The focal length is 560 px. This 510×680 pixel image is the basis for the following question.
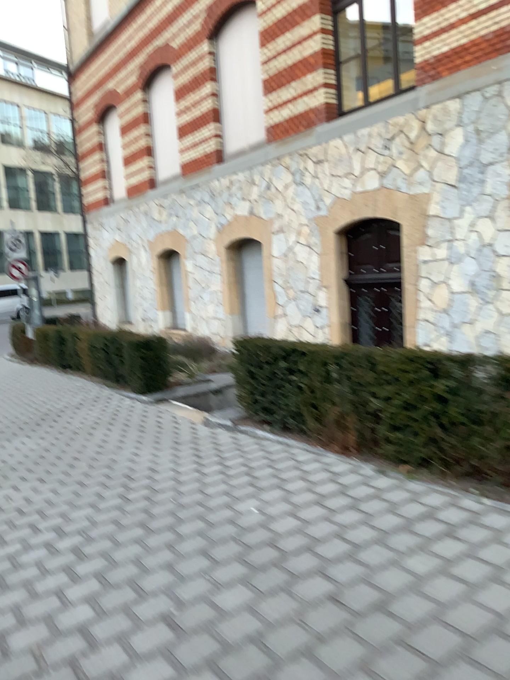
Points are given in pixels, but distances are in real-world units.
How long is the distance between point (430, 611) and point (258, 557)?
2.97ft

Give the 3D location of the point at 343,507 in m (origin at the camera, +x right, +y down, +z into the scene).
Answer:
(0.52, 1.03, 3.33)

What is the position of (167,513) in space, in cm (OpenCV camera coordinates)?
(-55, 114, 356)

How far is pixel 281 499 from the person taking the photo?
11.6 feet

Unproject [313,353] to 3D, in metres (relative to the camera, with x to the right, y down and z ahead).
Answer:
(0.49, 0.17, 4.63)

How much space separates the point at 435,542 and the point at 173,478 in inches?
81.0

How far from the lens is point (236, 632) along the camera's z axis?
2.29 metres

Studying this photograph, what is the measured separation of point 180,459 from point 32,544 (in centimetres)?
148

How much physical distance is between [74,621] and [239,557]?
2.71 feet

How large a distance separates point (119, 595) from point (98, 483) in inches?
73.9

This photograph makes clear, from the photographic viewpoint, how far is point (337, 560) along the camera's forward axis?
8.92 feet

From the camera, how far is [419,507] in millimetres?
3203

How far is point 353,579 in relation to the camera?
2.54m

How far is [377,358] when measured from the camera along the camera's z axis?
4039mm

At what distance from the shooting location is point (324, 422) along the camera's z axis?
4555 mm

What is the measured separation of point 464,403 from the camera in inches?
139

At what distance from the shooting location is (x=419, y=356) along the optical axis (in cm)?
380

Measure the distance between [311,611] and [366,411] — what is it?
1983 millimetres
